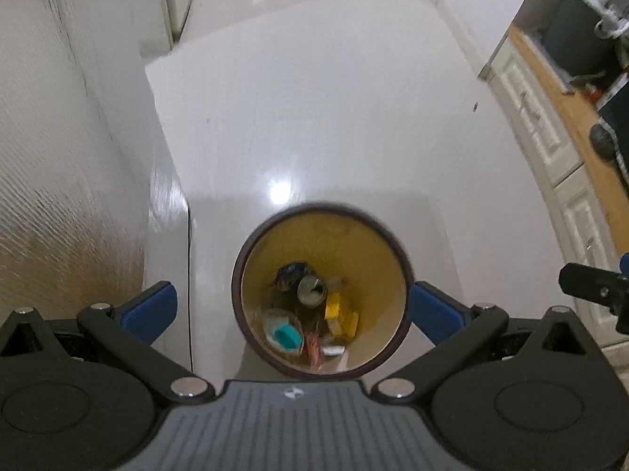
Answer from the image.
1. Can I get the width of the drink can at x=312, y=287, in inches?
2.1 in
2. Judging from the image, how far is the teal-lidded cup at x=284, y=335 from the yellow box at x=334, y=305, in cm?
9.8 cm
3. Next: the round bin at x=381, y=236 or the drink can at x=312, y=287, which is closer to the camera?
the round bin
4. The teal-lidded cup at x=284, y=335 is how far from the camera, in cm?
56.9 cm
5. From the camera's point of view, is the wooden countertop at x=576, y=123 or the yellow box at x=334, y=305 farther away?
the wooden countertop
